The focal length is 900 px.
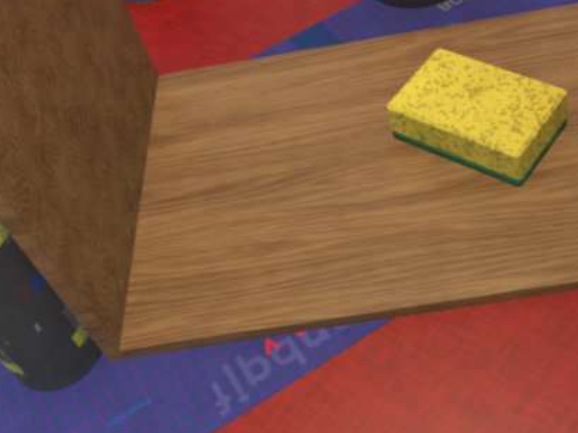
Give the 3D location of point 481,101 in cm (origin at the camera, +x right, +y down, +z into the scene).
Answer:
(11.5, -6.9, 52.9)

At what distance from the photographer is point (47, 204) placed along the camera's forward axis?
0.457m

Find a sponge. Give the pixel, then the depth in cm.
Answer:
(478, 115), 52.2 cm

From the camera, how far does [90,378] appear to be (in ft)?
1.707

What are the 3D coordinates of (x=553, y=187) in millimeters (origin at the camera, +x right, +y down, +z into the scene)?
(154, -17, 512)

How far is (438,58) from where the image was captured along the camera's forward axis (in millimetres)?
562

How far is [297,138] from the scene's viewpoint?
0.589 m

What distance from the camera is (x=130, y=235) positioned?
560 mm

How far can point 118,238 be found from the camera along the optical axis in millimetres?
541

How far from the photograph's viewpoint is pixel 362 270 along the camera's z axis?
1.671 ft

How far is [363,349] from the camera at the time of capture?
48.8 cm
